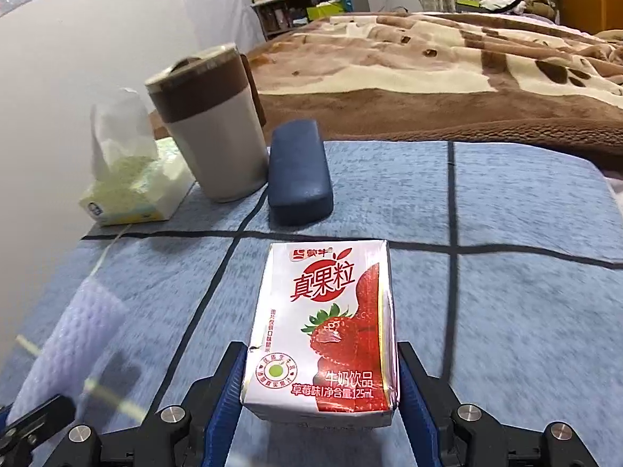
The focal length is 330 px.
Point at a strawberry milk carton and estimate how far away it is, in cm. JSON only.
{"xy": [322, 359], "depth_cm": 10.6}
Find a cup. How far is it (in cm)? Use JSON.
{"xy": [206, 102], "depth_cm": 24.7}
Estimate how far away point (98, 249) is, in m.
0.329
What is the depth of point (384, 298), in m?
0.117
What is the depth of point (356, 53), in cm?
73.0
